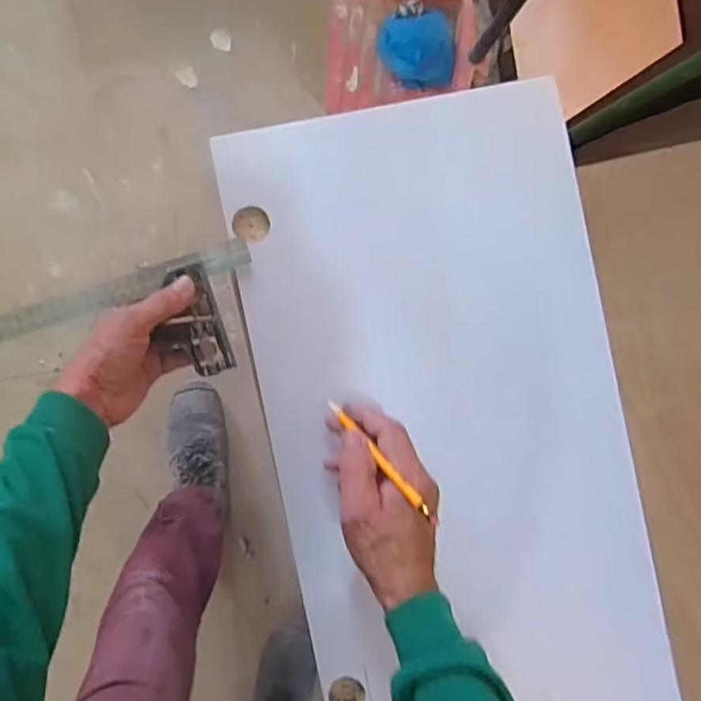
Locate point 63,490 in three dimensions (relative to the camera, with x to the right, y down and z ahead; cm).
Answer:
(-20.1, 9.6, 38.2)

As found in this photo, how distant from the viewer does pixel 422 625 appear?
43.3 centimetres

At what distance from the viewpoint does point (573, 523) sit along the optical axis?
0.599 m

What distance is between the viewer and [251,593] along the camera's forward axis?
44.32 inches

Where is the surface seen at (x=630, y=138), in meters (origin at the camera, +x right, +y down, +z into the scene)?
(0.446, -0.349, 0.994)

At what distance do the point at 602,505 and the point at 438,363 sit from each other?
203mm

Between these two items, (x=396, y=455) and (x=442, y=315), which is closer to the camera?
(x=396, y=455)

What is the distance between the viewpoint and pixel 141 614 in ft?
1.977

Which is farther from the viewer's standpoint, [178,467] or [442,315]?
[178,467]

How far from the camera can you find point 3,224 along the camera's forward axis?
39.80 inches

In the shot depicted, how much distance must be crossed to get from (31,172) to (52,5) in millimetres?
332

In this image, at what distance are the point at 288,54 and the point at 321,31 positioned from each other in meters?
0.081

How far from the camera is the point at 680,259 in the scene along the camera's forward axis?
633mm

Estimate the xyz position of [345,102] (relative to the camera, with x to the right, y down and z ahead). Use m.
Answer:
(-0.019, -0.494, 1.135)

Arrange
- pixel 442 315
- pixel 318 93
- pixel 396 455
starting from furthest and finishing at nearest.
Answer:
1. pixel 318 93
2. pixel 442 315
3. pixel 396 455

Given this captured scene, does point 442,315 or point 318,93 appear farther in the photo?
point 318,93

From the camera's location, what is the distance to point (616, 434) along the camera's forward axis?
23.46 inches

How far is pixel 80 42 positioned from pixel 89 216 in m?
0.346

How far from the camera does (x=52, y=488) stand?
377 mm

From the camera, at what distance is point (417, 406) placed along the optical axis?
2.050ft

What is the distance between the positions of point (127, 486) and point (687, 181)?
3.343ft

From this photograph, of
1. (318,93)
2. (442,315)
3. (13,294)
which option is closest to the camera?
(442,315)

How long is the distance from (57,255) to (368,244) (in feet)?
2.360
